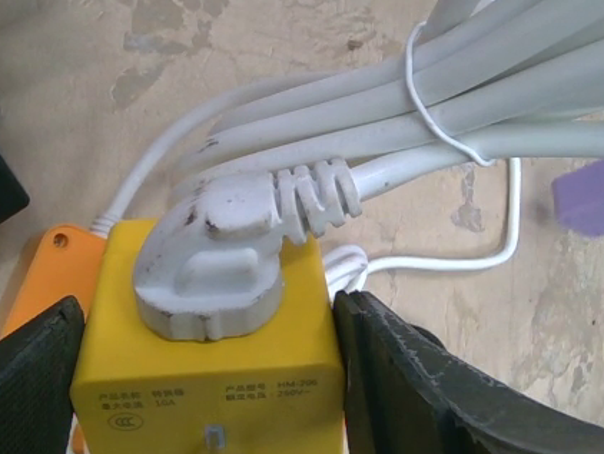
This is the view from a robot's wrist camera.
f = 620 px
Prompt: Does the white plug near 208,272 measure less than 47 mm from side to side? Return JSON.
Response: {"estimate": true}

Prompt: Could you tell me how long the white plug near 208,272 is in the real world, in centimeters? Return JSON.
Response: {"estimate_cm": 4.4}

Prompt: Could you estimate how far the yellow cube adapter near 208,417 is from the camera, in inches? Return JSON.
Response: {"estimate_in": 5.0}

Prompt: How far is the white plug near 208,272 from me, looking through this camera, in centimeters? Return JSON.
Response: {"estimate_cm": 11.7}

